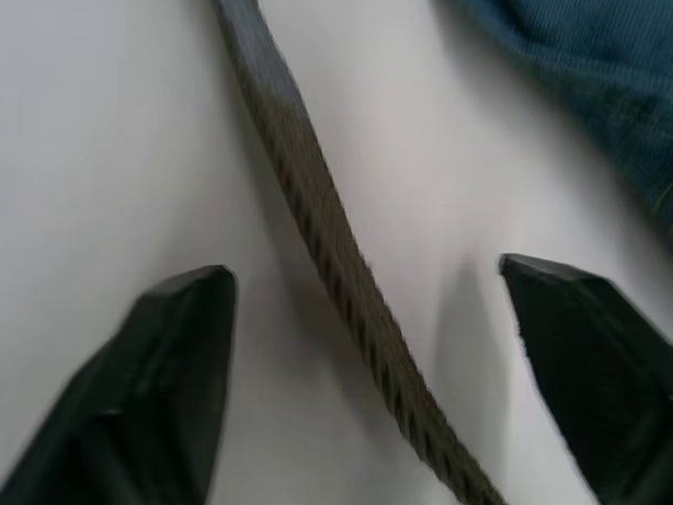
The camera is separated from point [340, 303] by 8.7 cm.
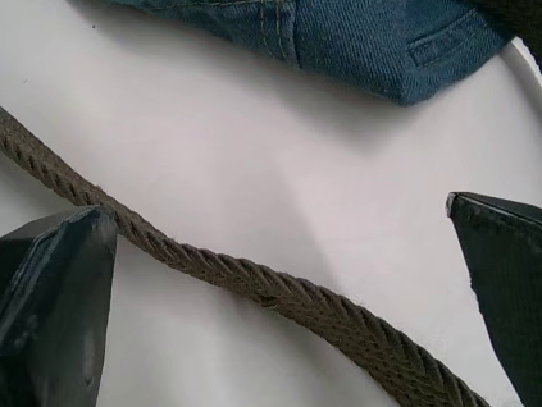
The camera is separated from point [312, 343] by 13.7 cm.
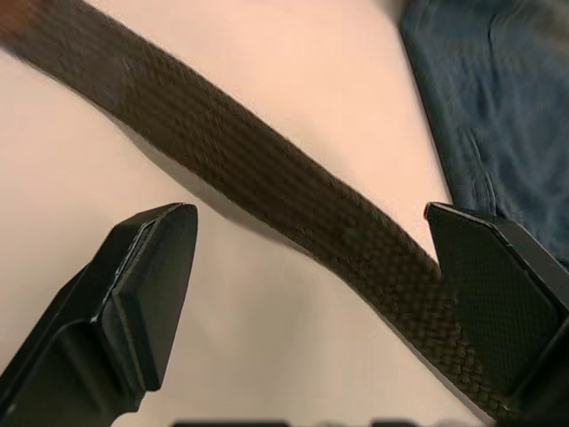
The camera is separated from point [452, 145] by 19.8 cm.
